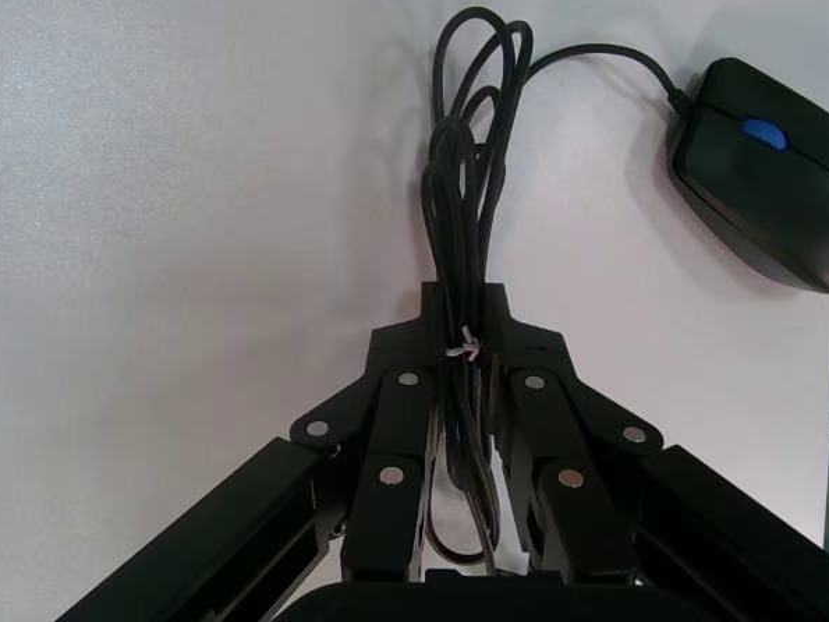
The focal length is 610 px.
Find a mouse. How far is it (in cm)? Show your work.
Pixel: (782, 176)
Edges: (733, 249), (826, 110)
Span in pixels = sqrt((826 - 733)^2 + (249 - 110)^2) = 167 px
Physical span ≈ 6.1 cm
Distance = focal length * physical span / span in pixels = 610 * 6.1 / 167 = 22.3 cm
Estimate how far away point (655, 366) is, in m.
0.223
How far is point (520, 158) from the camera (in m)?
0.194
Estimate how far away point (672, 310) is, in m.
0.224
